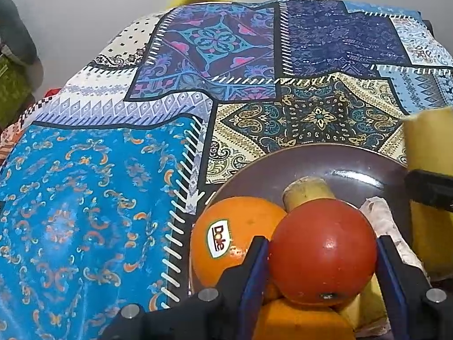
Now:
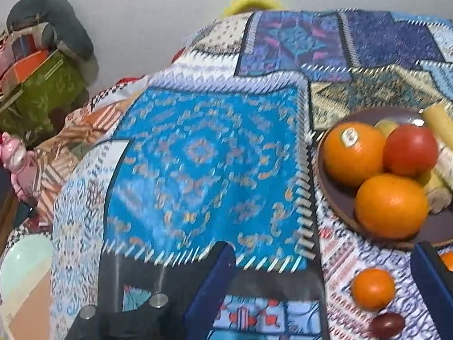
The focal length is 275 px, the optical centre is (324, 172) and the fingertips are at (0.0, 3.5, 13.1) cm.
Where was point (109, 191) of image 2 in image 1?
out of view
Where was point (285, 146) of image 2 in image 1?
[153, 223]
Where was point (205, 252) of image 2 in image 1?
out of view
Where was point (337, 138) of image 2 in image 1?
[201, 239]
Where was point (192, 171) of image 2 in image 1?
[51, 257]
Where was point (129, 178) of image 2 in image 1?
out of view
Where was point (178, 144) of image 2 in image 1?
[39, 214]
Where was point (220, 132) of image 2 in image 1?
[82, 196]
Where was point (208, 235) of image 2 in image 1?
out of view
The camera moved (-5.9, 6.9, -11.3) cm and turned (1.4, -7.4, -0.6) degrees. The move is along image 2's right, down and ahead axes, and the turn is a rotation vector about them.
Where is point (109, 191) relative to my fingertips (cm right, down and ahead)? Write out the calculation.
In image 1: out of view, so can't triangulate
Estimated depth ~ 21.7 cm
Right of the camera ~ -21.9 cm
Down from the camera ~ 1.9 cm
Offset = (right, down, depth) - fingertips = (-21.9, 1.9, 21.7) - (0.0, 3.5, 13.1) = (-21.9, -1.6, 8.6) cm
Between the fingers? no
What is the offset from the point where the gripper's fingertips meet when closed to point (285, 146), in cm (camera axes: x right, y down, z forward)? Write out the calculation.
In image 1: (153, 223)
Lens distortion: too large to triangulate
Estimated depth ~ 29.5 cm
Right of the camera = (x - centre x) * depth / focal length = (285 - 324) * 29.5 / 275 = -4.2 cm
Down from the camera = (y - centre y) * depth / focal length = (146 - 172) * 29.5 / 275 = -2.8 cm
Offset = (right, down, depth) - fingertips = (-4.2, -2.8, 29.5) - (0.0, 3.5, 13.1) = (-4.2, -6.3, 16.4) cm
Between the fingers? no
